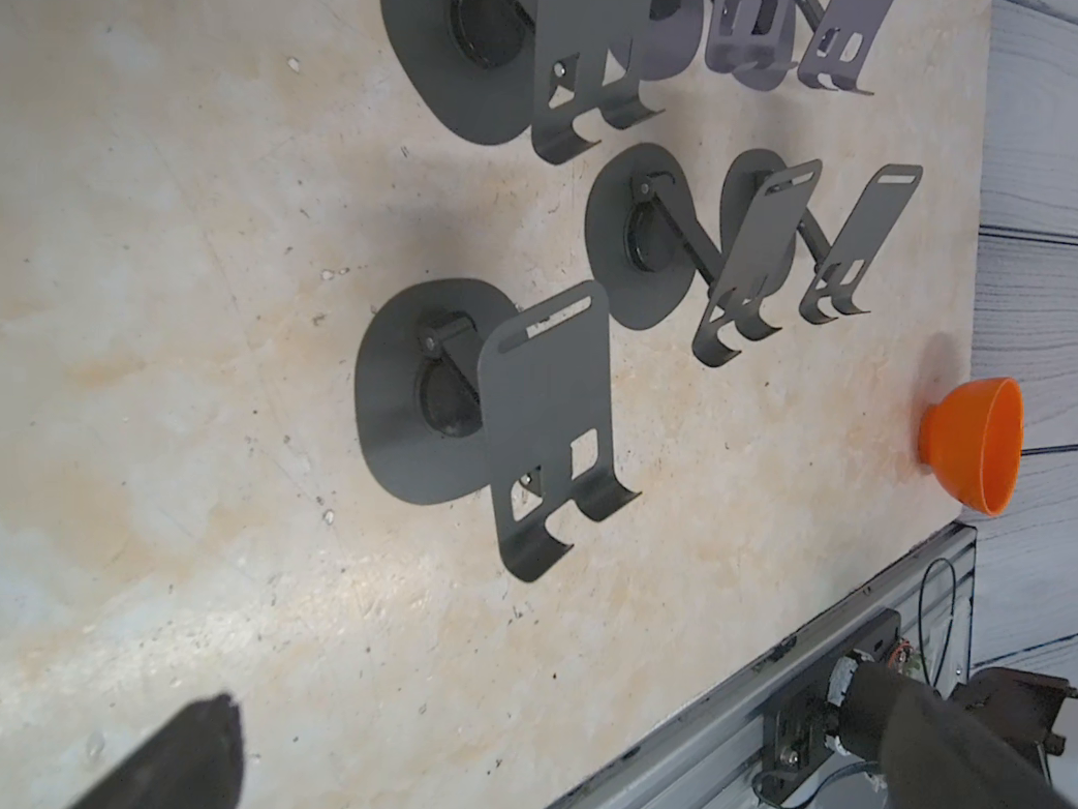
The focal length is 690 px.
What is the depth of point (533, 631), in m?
0.315
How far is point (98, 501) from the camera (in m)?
0.195
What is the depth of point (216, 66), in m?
0.207
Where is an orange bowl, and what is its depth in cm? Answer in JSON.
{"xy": [968, 435], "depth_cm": 57.1}
